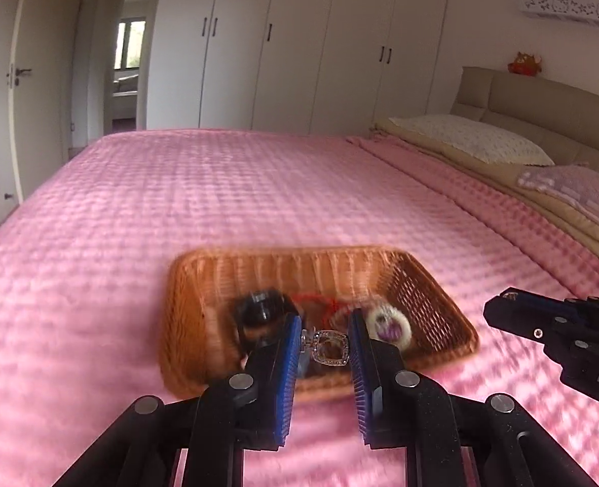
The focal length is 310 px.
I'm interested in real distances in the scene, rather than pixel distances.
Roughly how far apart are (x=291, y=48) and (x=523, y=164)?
157.9 centimetres

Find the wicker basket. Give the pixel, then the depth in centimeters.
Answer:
[432,287], 33.3 centimeters

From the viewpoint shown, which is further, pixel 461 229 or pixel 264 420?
pixel 461 229

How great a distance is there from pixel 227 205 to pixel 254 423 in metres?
0.542

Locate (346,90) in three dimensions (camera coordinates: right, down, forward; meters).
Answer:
(0.320, -1.086, 2.015)

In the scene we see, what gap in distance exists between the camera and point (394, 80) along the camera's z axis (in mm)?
2057

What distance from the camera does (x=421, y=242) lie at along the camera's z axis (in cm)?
56.3

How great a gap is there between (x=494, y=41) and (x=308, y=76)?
132.1cm

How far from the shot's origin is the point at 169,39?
4.904 feet

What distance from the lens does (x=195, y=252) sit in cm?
33.3

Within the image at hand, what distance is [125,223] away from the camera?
474mm

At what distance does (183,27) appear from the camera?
1481mm

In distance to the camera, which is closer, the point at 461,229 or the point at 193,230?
the point at 193,230

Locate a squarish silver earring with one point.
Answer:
[330, 348]

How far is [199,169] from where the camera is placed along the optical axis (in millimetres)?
759

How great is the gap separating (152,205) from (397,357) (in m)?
0.560

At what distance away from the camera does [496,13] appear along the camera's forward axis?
1.348 metres

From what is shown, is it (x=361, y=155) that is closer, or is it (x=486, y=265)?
(x=486, y=265)

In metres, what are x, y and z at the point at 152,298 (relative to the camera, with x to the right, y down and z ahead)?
(-0.175, 0.064, 0.336)
